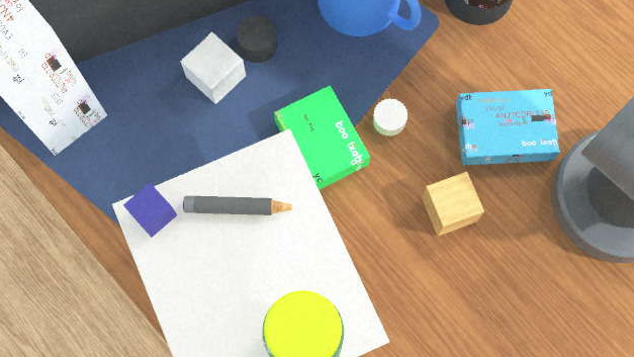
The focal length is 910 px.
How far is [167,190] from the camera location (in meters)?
0.839

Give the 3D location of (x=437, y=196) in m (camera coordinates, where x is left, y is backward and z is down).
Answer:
(-0.118, -0.897, 0.018)

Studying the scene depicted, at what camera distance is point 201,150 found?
0.955m

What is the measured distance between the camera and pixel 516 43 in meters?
0.990

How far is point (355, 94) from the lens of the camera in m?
0.972

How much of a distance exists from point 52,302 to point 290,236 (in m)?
1.022

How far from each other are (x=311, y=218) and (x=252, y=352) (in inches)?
5.16

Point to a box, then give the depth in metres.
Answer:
(507,126), 0.932 metres

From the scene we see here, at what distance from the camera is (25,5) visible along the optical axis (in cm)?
76.9

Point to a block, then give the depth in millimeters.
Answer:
[452,203], 895 millimeters

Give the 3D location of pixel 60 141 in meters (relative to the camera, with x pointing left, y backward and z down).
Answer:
(0.264, -0.935, -0.038)

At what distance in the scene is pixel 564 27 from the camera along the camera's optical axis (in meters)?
0.995

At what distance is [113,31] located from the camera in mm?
951

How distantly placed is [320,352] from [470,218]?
0.281 meters

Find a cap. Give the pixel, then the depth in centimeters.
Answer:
[389,117], 94.7 centimeters

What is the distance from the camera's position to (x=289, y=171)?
844 mm

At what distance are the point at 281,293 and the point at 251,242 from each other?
0.055 metres
